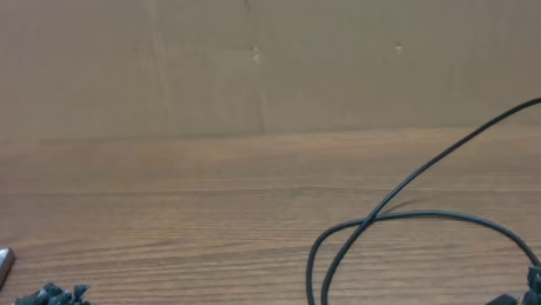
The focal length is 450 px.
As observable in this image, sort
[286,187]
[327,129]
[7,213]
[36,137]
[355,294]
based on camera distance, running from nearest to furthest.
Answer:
[355,294], [286,187], [7,213], [327,129], [36,137]

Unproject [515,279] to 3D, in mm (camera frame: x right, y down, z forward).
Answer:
(189, 98, 333)

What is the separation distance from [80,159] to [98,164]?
48 millimetres

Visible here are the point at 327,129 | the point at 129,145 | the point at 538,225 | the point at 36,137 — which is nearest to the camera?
the point at 538,225

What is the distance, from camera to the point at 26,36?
2.250ft

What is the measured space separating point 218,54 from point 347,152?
0.746 feet

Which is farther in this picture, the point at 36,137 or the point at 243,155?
the point at 36,137

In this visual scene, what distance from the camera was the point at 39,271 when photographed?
1.437 ft

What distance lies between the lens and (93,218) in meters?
0.51

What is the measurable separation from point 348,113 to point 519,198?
0.26m

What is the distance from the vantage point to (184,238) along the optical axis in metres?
0.45

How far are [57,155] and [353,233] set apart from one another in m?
0.49

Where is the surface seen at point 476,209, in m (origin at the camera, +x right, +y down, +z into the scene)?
(0.200, 0.055, 0.421)

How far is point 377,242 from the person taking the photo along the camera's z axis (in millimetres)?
399

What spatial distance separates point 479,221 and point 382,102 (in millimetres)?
249

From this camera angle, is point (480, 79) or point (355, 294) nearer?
point (355, 294)

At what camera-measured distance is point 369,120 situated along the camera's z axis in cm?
62.2

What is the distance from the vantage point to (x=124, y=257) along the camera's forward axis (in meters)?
0.44

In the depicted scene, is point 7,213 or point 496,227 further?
point 7,213

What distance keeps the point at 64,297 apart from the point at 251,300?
28.4 centimetres

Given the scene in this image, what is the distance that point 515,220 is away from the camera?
39.7 centimetres

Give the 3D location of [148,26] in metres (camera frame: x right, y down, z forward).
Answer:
(-0.170, -0.176, 0.637)

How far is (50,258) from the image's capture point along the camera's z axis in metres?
0.45
